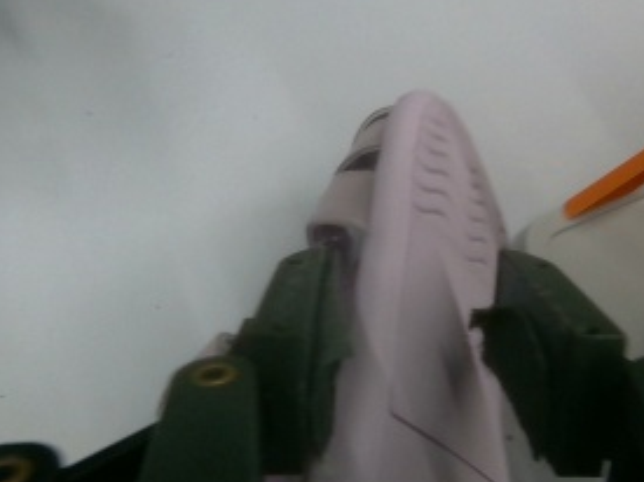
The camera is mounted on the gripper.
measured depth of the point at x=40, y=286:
15.6 cm.
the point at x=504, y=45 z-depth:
26.0 cm.
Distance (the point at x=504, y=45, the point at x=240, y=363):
24.9 cm.
